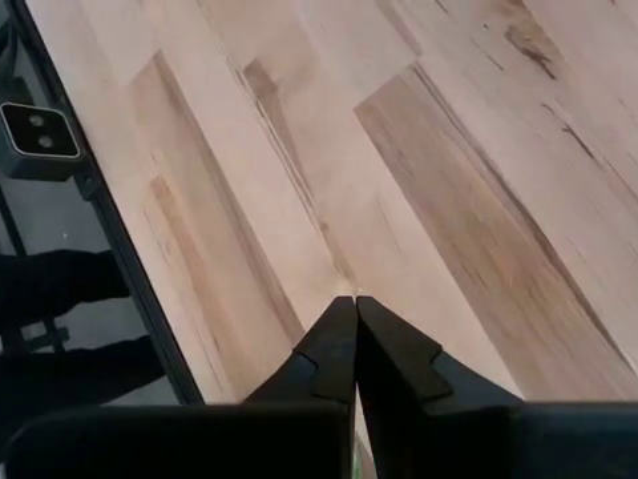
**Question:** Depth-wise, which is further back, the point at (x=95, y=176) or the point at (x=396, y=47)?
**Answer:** The point at (x=95, y=176).

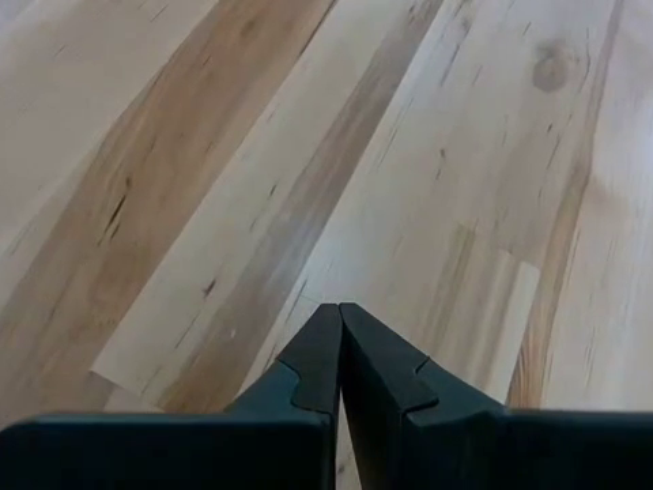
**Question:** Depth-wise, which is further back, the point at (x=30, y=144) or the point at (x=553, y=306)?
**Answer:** The point at (x=553, y=306).

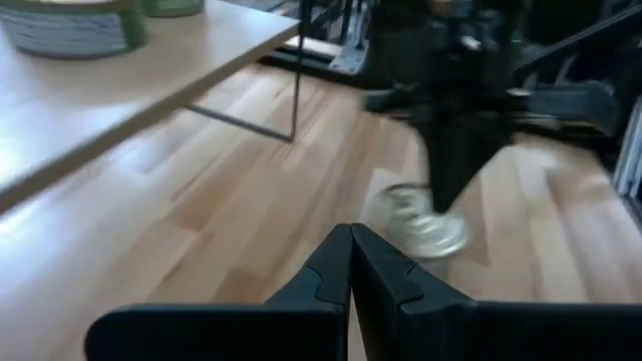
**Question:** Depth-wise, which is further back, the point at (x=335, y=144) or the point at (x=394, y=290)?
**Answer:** The point at (x=335, y=144).

